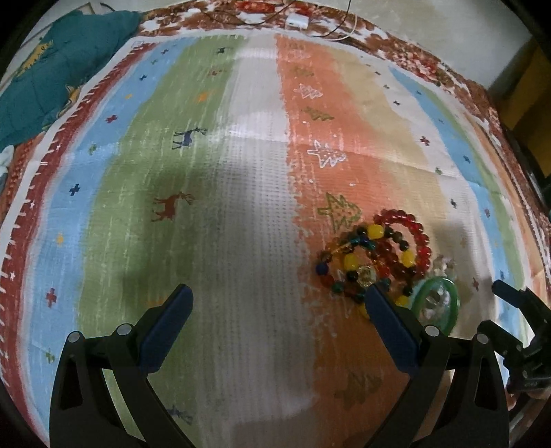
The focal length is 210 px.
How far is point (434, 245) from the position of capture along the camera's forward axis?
0.613 feet

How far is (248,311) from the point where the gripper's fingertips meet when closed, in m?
0.029

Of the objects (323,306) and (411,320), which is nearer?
(411,320)

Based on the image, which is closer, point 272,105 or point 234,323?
point 234,323

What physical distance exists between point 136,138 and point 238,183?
0.135m

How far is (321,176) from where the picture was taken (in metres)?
0.192

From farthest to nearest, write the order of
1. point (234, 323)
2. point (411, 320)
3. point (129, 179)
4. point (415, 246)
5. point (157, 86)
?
1. point (157, 86)
2. point (415, 246)
3. point (129, 179)
4. point (234, 323)
5. point (411, 320)

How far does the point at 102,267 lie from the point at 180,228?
77 millimetres

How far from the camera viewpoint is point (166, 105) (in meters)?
0.203

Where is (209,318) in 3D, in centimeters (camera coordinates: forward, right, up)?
(12.6, -4.6, -6.0)

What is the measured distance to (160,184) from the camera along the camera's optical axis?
0.160 meters

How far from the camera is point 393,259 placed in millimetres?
165

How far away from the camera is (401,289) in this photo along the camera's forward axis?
0.158 meters

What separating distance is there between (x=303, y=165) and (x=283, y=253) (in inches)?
3.50

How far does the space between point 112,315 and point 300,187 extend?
0.187 m

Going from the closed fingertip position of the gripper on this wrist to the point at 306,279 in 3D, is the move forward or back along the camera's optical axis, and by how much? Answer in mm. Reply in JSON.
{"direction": "forward", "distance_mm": 20}

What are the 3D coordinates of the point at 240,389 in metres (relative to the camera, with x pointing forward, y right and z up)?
(0.108, -0.026, -0.106)

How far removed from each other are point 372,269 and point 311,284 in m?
0.056

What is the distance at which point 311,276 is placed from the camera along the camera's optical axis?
0.497ft

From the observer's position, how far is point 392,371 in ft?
0.416

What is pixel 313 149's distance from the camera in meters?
0.205

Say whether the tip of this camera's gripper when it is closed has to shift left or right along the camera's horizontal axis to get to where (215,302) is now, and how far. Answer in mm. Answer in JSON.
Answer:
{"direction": "left", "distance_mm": 43}

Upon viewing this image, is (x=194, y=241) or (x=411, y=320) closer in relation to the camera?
(x=411, y=320)

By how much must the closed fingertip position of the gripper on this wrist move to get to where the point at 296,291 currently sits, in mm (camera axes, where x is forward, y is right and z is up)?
(14, 12, -10)

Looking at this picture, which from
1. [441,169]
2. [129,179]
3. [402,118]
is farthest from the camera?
[402,118]

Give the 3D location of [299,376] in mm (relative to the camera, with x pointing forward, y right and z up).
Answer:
(118, 14, -102)

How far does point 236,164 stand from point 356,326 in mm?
168
